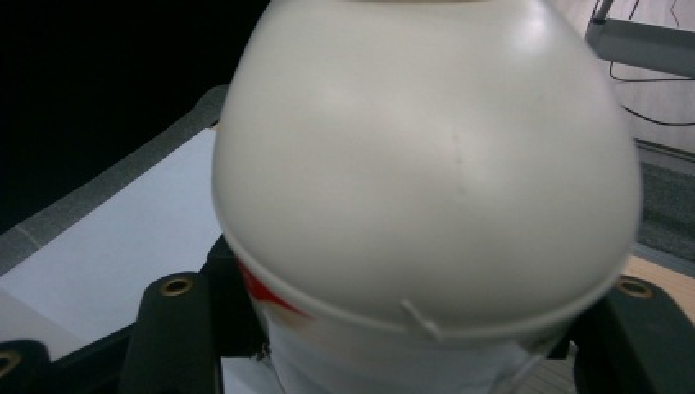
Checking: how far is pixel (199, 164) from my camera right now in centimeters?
About 45.3 centimeters.
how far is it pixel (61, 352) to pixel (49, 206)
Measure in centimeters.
About 127.3 centimeters.
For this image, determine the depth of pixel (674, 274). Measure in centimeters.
About 33.8 centimeters.
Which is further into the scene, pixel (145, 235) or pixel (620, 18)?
Pixel (620, 18).
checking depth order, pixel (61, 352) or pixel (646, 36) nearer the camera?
Pixel (61, 352).
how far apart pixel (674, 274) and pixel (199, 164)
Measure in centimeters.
About 52.7 centimeters.
